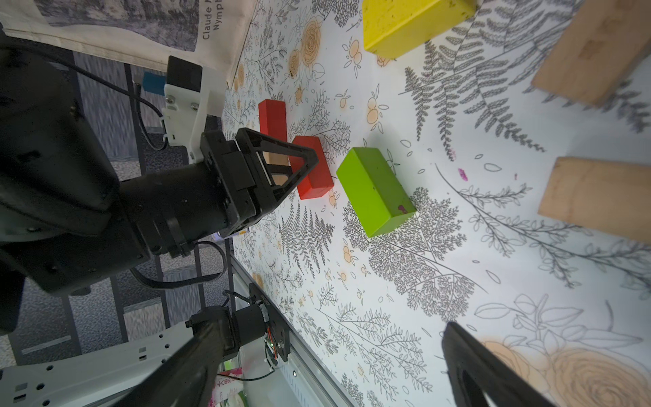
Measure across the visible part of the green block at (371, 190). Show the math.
True span ≈ 3.9 cm
Opposite edges: (351, 202), (395, 176)
Apparent span = sqrt((395 - 351)^2 + (202 - 176)^2) = 51 px
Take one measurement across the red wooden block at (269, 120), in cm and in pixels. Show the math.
True span ≈ 3.6 cm
Opposite edges: (259, 121), (286, 119)
Apparent span = sqrt((286 - 259)^2 + (121 - 119)^2) = 27 px
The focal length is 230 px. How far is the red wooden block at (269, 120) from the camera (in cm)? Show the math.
Depth = focal length * true span / apparent span = 230 * 3.6 / 27 = 30.7 cm
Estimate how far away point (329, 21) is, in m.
0.226
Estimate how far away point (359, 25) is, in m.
0.196
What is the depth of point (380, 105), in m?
0.187
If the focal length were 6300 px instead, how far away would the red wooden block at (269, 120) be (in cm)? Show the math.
Depth = focal length * true span / apparent span = 6300 * 3.6 / 27 = 840.0 cm
